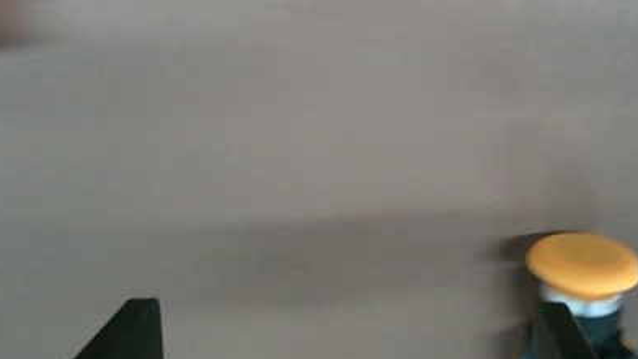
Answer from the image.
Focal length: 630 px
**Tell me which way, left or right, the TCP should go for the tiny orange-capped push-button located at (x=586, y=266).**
Right.

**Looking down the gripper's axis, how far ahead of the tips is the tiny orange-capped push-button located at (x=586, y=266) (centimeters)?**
5.8 cm.

